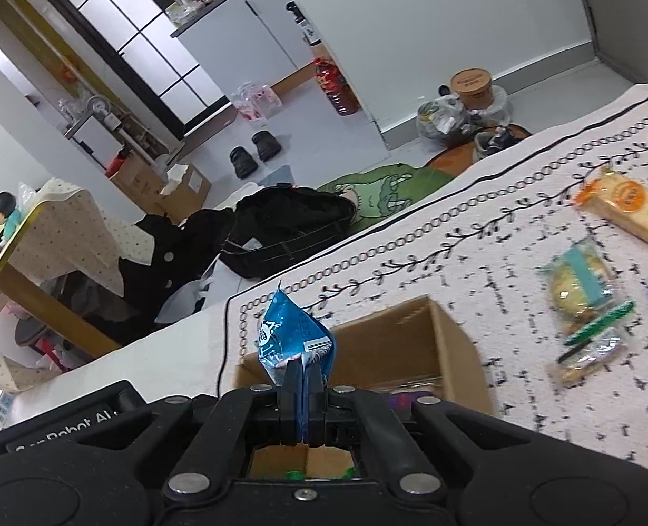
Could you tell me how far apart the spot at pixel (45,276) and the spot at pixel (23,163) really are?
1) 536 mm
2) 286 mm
1)
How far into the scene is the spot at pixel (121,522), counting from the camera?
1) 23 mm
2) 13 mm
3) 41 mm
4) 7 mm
3)
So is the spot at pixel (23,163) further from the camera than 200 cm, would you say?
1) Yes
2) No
2)
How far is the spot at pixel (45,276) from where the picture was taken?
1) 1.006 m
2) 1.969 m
1)
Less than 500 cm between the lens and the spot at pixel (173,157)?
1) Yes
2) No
1)
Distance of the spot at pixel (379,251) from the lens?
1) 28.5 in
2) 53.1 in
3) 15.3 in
3)
